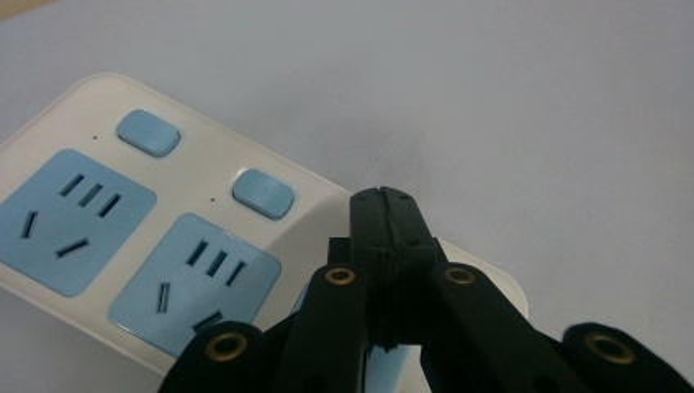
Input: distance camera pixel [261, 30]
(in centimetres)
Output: 17.9 cm.
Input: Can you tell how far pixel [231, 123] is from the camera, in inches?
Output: 6.1 in.
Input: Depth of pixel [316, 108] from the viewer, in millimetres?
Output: 166 mm.
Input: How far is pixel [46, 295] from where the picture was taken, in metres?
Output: 0.091 m.
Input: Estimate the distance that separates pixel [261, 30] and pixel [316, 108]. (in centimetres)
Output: 5.4 cm.
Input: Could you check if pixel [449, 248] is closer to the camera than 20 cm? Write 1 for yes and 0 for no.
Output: 1
